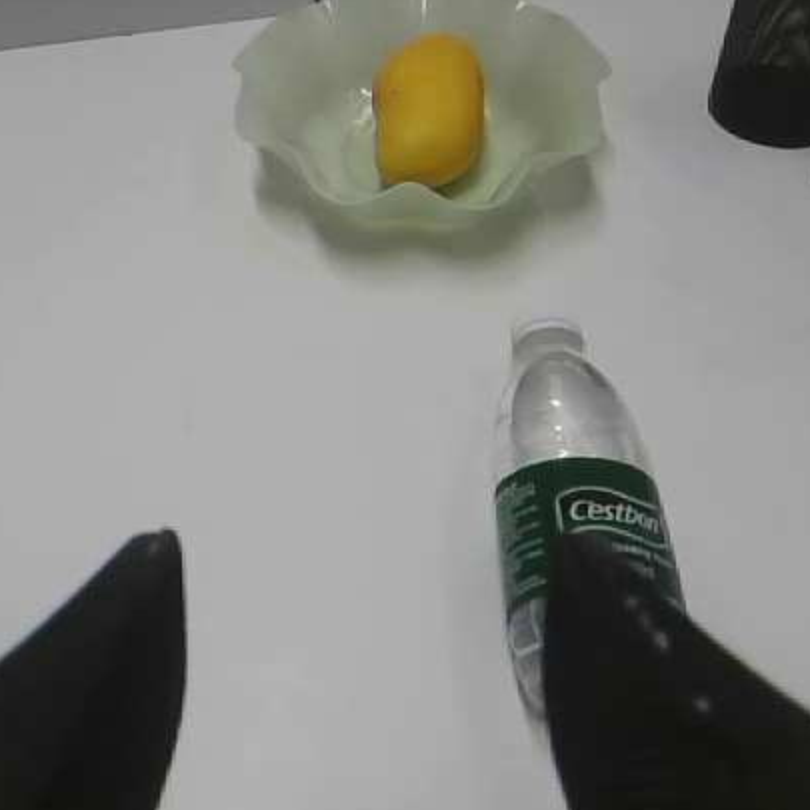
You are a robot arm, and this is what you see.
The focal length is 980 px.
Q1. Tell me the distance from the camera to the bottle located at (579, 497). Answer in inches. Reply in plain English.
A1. 13.9 inches, roughly.

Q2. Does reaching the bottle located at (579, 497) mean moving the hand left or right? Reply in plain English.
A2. Confirmed: right.

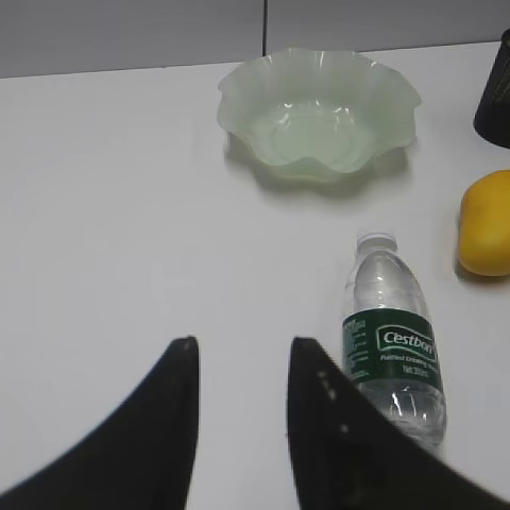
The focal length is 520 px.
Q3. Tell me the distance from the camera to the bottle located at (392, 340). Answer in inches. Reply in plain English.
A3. 13.5 inches, roughly.

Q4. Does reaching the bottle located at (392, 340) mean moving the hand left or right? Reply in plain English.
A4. Confirmed: right.

